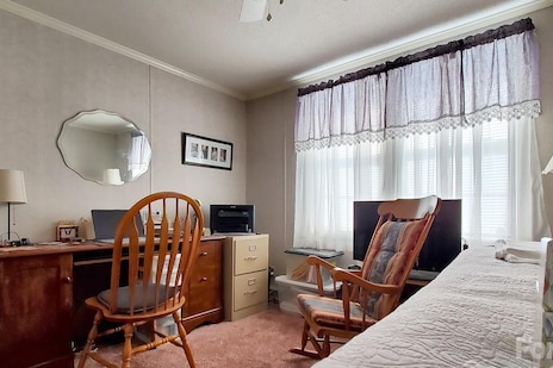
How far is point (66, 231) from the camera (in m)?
2.326
